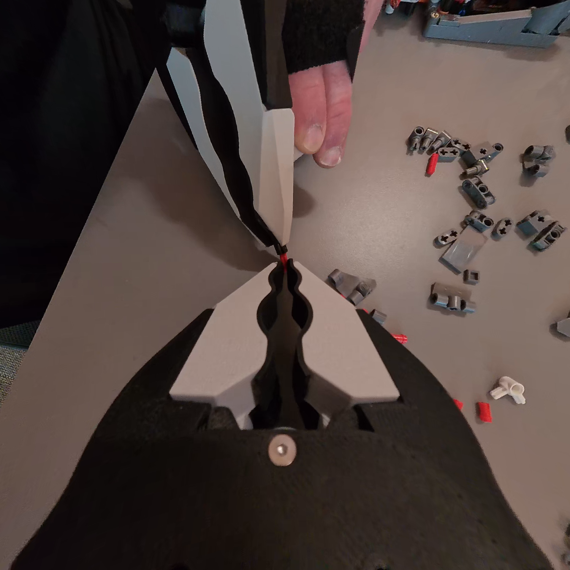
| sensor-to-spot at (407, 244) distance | 16.2 cm |
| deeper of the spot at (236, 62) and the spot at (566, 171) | the spot at (566, 171) |
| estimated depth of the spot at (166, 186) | 16.9 cm |
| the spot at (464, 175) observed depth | 17.2 cm |
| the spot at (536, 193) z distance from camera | 16.9 cm |
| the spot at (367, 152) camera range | 17.6 cm |
